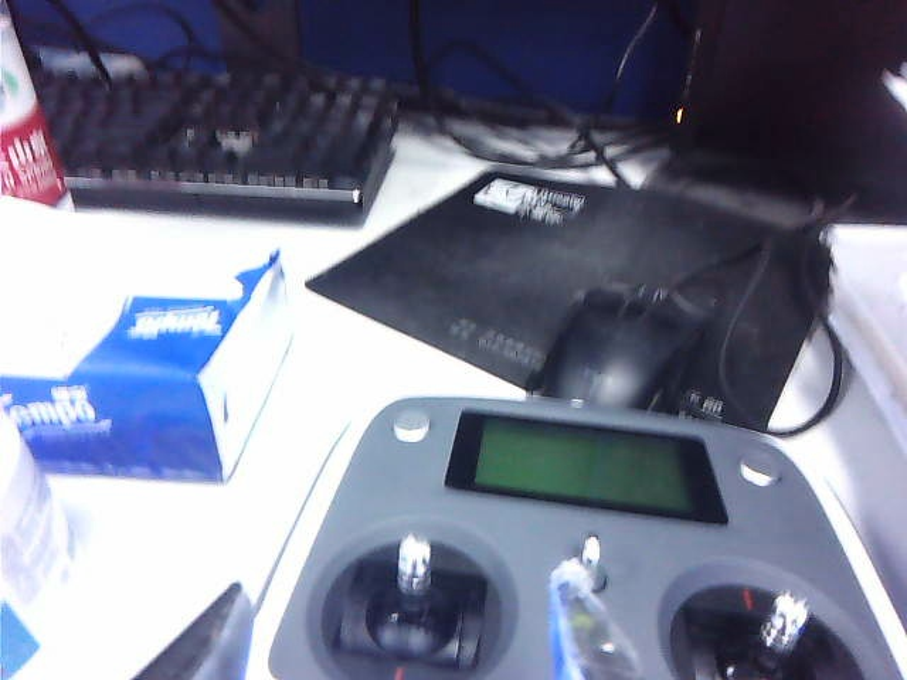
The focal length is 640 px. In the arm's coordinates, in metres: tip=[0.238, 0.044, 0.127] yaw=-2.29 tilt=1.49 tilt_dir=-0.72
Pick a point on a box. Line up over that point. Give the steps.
Box: pixel (156, 395)
Going straight down, the gripper lands: below the picture
Gap right in the picture ≈ -0.099 m
Gap up in the picture ≈ 0.114 m
Picture right, in the arm's axes = (cos(yaw), sin(yaw)) = (cos(-2.29), sin(-2.29)) = (-0.659, -0.752)
Picture up, in the arm's axes = (-sin(yaw), cos(yaw)) = (0.752, -0.659)
Move = gap right · picture right + gap up · picture up = -0.099 · (-0.659, -0.752) + 0.114 · (0.752, -0.659) = (0.151, -0.001) m
New position = tip + move = (0.238, 0.044) + (0.151, -0.001) = (0.389, 0.043) m
Distance to move = √(0.151² + (-0.001)²) = 0.151 m
Lined up to begin with (within 0.02 m)? 0.151 ≥ 0.02, so no
